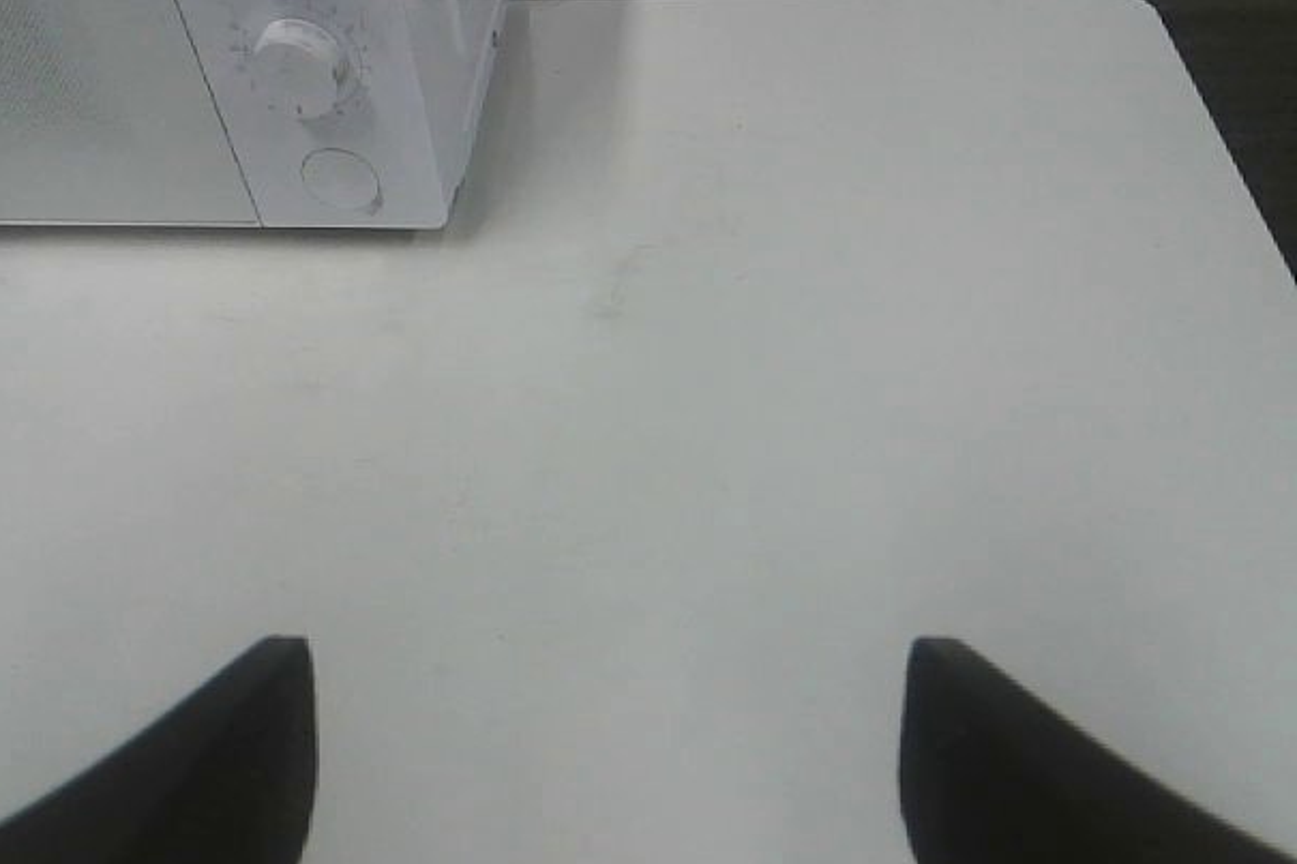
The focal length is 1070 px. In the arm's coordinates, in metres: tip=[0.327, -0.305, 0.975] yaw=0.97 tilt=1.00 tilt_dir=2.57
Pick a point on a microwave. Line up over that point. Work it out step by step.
Microwave: pixel (232, 93)
Spot straight below the gripper: below the image
Gap right in the image ≈ -0.166 m
Gap up in the image ≈ 0.353 m
Image right, in the arm's axes = (cos(yaw), sin(yaw)) = (cos(0.97), sin(0.97)) = (0.565, 0.825)
Image up, in the arm's axes = (-sin(yaw), cos(yaw)) = (-0.825, 0.565)
Move = gap right × image right + gap up × image up = -0.166 × (0.565, 0.825) + 0.353 × (-0.825, 0.565) = (-0.385, 0.062) m
Target = tip + move = (0.327, -0.305) + (-0.385, 0.062) = (-0.058, -0.243) m
Distance to move = √((-0.385)² + 0.062²) = 0.390 m
Lined up before the move (within 0.02 m)? 0.390 ≥ 0.02, so no
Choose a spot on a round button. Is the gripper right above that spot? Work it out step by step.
Round button: pixel (337, 174)
Spot straight below the gripper: below the image
Gap right in the image ≈ -0.130 m
Gap up in the image ≈ 0.349 m
Image right, in the arm's axes = (cos(yaw), sin(yaw)) = (cos(0.97), sin(0.97)) = (0.565, 0.825)
Image up, in the arm's axes = (-sin(yaw), cos(yaw)) = (-0.825, 0.565)
Move = gap right × image right + gap up × image up = -0.130 × (0.565, 0.825) + 0.349 × (-0.825, 0.565) = (-0.361, 0.090) m
Target = tip + move = (0.327, -0.305) + (-0.361, 0.090) = (-0.034, -0.215) m
Distance to move = √((-0.361)² + 0.090²) = 0.372 m
Lined up (within 0.02 m)? 0.372 ≥ 0.02, so no
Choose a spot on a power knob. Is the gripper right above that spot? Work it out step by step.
Power knob: pixel (303, 71)
Spot straight below the gripper: below the image
Gap right in the image ≈ -0.127 m
Gap up in the image ≈ 0.335 m
Image right, in the arm's axes = (cos(yaw), sin(yaw)) = (cos(0.97), sin(0.97)) = (0.565, 0.825)
Image up, in the arm's axes = (-sin(yaw), cos(yaw)) = (-0.825, 0.565)
Move = gap right × image right + gap up × image up = -0.127 × (0.565, 0.825) + 0.335 × (-0.825, 0.565) = (-0.348, 0.085) m
Target = tip + move = (0.327, -0.305) + (-0.348, 0.085) = (-0.021, -0.220) m
Distance to move = √((-0.348)² + 0.085²) = 0.358 m
Lined up (within 0.02 m)? 0.358 ≥ 0.02, so no
